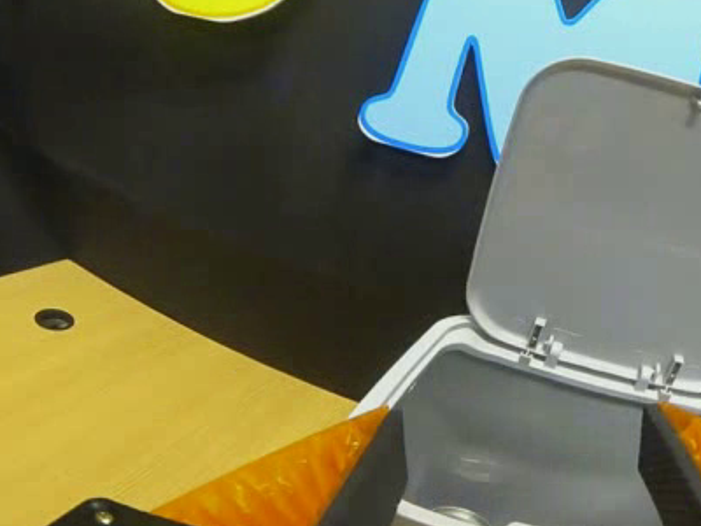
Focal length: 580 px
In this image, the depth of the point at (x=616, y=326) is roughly 286 mm.
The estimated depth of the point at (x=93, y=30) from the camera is 626 mm.
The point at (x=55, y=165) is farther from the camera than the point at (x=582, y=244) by 453 mm.
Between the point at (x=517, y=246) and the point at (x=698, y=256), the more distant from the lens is the point at (x=517, y=246).
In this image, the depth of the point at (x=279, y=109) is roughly 576 mm.
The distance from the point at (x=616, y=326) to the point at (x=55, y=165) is 761 mm.
